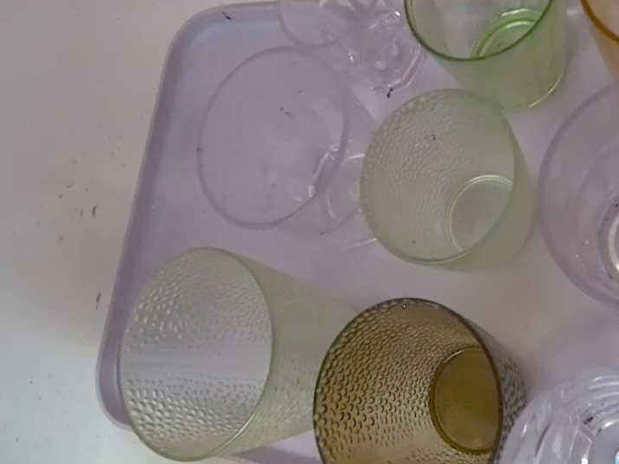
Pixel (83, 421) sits 44.6 centimetres from the camera.
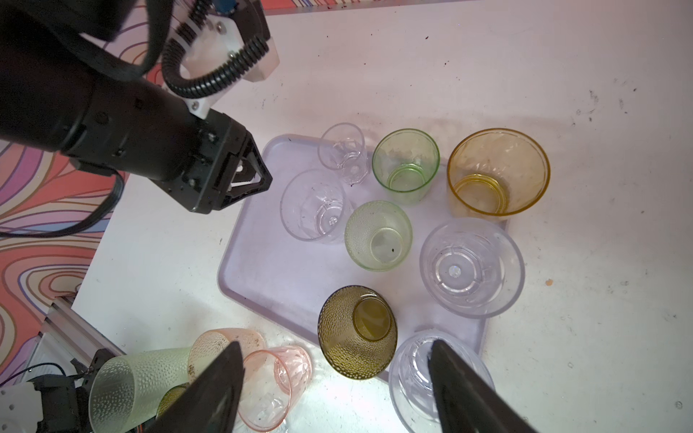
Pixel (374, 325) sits 30.7 centimetres from the camera.
